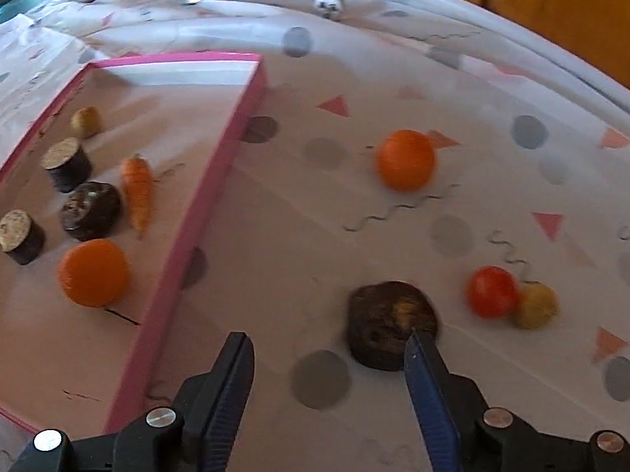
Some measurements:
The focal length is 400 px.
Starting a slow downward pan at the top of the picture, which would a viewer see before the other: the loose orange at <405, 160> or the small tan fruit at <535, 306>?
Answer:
The loose orange
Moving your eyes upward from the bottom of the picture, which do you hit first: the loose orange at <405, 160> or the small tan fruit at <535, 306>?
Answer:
The small tan fruit
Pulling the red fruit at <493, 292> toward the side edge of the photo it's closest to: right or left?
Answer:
Right
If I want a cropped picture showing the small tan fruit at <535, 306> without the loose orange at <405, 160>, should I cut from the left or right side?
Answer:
Left
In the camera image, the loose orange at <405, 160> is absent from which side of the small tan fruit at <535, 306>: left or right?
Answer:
Right
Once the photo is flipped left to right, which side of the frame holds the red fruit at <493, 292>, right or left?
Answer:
Left
